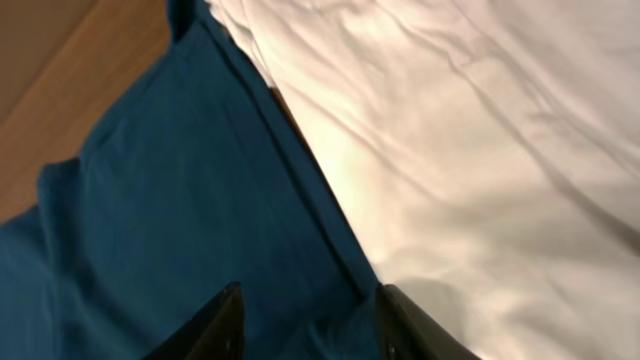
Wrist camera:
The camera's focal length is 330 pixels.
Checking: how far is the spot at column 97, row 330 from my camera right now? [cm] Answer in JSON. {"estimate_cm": 23.6}
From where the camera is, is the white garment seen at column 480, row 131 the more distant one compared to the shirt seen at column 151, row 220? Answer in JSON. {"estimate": false}
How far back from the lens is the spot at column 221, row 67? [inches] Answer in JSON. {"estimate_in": 8.3}
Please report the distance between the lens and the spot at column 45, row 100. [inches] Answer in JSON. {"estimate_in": 12.9}
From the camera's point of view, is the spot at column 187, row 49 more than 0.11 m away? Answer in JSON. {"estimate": true}
